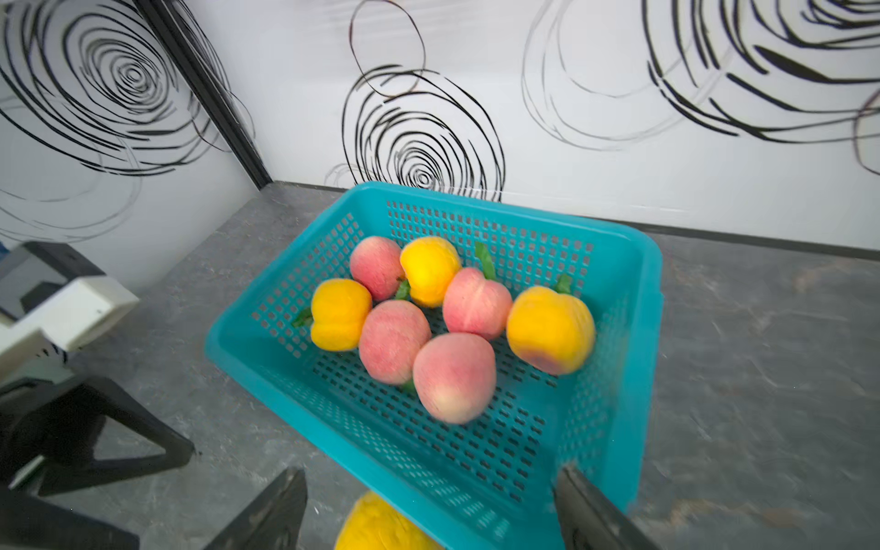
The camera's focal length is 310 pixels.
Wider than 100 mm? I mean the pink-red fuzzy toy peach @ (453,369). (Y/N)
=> N
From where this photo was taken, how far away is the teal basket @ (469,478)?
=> about 268 mm
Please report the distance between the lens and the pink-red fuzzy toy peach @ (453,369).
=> about 257 mm
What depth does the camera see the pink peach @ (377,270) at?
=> about 363 mm
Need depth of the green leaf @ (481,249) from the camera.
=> about 309 mm
